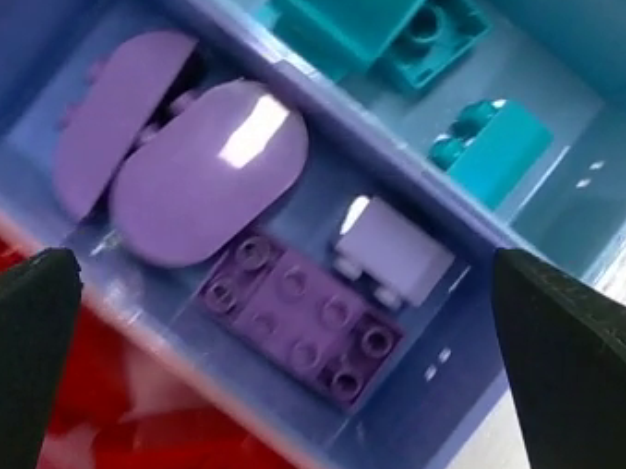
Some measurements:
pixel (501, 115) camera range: 217mm
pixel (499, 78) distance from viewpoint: 248mm
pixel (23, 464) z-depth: 124mm
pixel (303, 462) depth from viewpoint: 184mm
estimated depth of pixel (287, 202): 247mm
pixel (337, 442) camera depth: 206mm
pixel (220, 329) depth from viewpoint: 225mm
